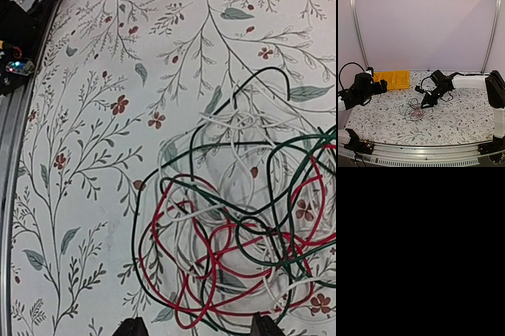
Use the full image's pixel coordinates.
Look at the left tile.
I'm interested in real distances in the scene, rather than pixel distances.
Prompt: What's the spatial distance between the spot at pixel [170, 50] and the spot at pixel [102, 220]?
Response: 161 mm or so.

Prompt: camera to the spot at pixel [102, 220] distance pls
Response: Somewhere near 225 mm.

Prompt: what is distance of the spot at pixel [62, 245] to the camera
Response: It's 234 mm away.

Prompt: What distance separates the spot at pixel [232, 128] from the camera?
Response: About 205 mm from the camera.

